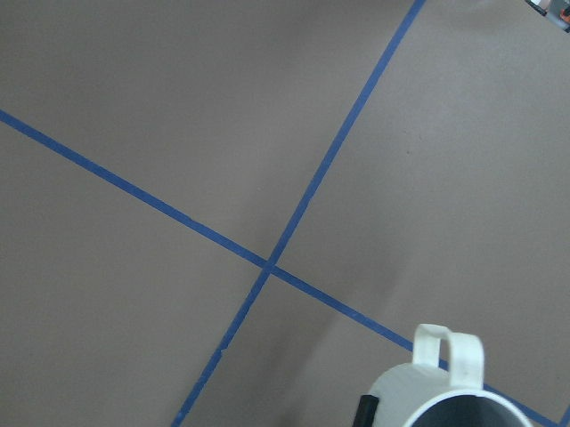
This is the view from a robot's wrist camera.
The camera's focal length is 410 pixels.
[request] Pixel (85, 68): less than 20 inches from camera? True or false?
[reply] True.
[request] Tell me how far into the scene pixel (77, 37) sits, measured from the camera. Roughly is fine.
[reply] 17 inches.
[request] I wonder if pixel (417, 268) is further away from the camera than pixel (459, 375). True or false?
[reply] True.
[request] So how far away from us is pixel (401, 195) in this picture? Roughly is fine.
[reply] 18 inches.
